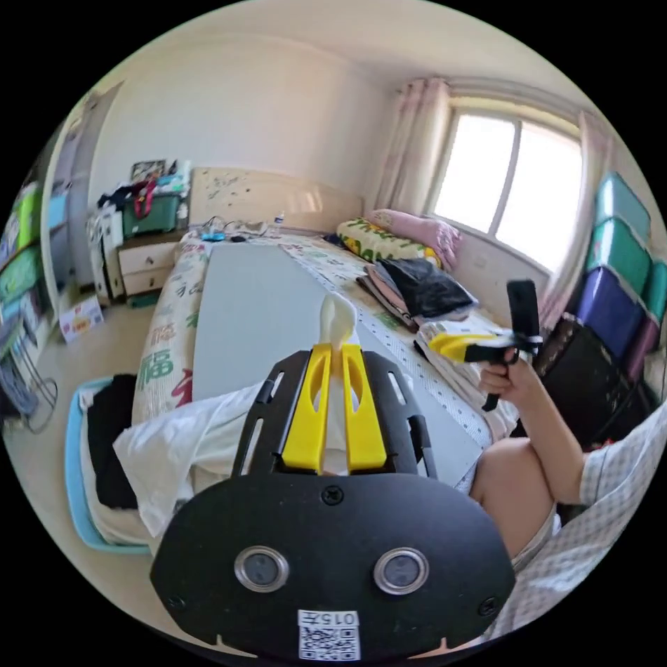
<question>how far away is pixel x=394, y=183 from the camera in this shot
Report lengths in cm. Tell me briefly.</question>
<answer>Estimated at 198.9 centimeters.</answer>
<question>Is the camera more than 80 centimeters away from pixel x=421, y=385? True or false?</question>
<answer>false</answer>
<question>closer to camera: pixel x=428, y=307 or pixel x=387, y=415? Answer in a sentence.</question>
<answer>Pretty sure it's pixel x=387, y=415.</answer>
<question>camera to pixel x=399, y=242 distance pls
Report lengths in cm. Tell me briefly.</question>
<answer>154.5 centimeters from the camera.</answer>
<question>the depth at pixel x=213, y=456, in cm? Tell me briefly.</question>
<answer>Estimated at 20.5 centimeters.</answer>
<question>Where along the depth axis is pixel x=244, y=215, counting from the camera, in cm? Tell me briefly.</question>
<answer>Maybe 184.4 centimeters.</answer>
